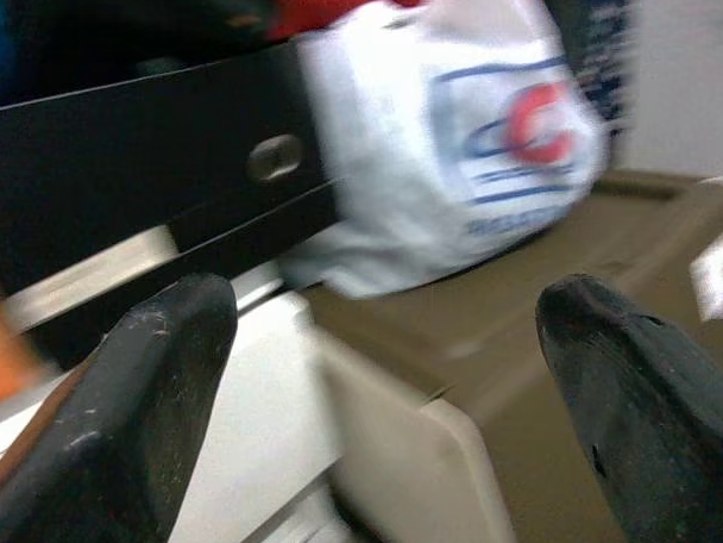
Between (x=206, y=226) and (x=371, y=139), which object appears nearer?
(x=206, y=226)

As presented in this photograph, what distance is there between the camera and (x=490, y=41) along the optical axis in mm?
352

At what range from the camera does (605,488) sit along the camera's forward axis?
7.9cm

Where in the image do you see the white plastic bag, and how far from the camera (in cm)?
[460,167], 36.6 cm

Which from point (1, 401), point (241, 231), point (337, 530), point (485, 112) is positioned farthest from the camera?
point (337, 530)

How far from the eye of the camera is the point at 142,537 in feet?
0.21

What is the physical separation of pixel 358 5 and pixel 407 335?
27.6 cm

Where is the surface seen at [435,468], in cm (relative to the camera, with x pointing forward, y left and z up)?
(27.9, -4.2, -11.3)

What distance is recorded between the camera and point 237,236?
30.3 centimetres

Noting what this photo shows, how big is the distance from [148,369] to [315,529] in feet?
1.36

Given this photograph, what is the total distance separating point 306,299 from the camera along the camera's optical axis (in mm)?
377

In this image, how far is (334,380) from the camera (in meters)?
0.33

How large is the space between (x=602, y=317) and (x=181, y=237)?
0.24m

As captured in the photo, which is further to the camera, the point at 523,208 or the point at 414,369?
the point at 523,208

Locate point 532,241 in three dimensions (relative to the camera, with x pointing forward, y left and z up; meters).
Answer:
(0.431, -0.150, 0.027)

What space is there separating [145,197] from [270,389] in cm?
14.5

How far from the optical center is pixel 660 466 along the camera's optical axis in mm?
63

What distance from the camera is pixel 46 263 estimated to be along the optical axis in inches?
9.13
